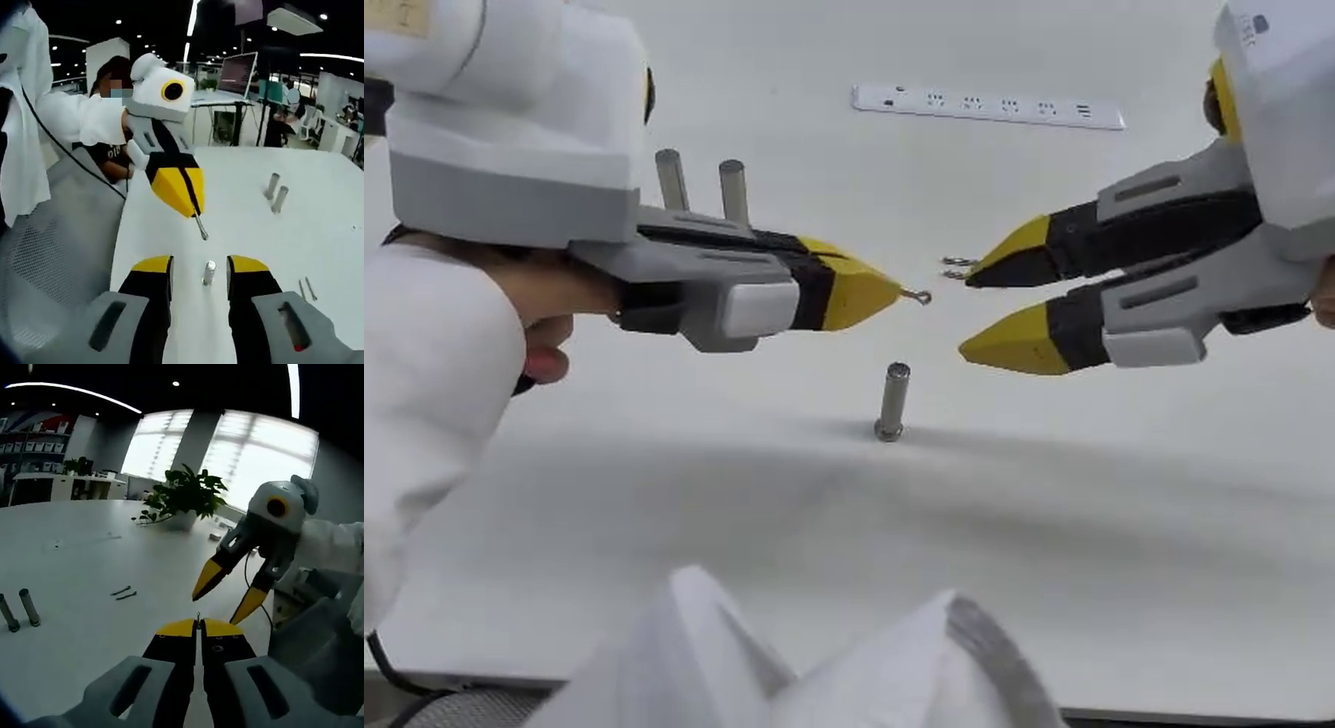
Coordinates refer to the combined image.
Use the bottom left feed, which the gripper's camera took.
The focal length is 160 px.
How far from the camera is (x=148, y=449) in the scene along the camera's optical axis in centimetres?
324.5

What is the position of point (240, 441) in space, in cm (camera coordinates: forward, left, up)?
(213.0, -92.1, 174.7)

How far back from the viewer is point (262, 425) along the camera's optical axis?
1862 mm

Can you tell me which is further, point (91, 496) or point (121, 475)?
point (121, 475)

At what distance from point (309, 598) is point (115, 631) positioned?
5.738 feet

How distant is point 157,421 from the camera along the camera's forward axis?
3.026m

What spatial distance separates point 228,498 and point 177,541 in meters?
1.998

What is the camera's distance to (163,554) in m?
0.549

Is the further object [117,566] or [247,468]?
[247,468]

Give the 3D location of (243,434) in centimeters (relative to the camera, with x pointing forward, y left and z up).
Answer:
(206.6, -98.7, 189.5)

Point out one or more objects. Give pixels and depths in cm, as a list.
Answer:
- potted plant (182, 492): 82.3 cm

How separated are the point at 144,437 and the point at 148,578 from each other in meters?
4.115

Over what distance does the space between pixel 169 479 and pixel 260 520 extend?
78.6 cm

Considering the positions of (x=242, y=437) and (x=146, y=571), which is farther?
(x=242, y=437)

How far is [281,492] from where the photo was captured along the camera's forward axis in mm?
144

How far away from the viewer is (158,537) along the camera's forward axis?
0.685 m

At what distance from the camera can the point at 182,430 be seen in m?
2.689

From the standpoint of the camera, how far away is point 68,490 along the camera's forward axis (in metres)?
2.113
